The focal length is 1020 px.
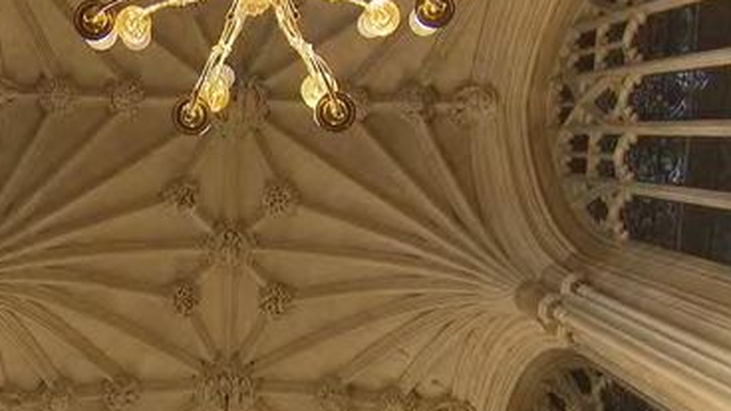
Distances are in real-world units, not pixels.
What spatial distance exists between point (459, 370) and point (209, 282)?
146 inches

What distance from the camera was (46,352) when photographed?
1413 centimetres

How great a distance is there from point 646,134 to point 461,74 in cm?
306

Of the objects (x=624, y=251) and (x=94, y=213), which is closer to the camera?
(x=624, y=251)

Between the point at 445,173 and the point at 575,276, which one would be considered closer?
the point at 575,276

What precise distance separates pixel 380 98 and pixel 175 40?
9.26 ft

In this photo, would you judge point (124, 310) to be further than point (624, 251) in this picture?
Yes

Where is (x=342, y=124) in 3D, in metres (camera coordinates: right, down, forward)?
(-0.16, -0.55, 6.95)

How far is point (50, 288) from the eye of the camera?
1371 cm

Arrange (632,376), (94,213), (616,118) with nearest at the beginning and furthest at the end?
1. (632,376)
2. (616,118)
3. (94,213)

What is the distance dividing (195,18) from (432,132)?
3461 millimetres

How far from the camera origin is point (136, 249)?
14.0m

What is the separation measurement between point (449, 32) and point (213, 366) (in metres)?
5.77

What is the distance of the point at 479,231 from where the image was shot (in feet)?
43.7

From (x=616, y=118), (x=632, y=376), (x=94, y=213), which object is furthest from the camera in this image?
(x=94, y=213)

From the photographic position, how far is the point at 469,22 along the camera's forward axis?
13.2m

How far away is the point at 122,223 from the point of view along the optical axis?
1392cm

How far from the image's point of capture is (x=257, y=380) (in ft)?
48.7

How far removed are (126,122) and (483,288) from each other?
206 inches

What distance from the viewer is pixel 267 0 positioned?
7.12 metres

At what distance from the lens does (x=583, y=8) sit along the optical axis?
12.4 metres

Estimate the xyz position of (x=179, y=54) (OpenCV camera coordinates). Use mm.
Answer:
(-2475, -2015, 13537)

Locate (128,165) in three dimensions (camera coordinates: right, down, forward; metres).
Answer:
(-3.24, -0.55, 13.77)
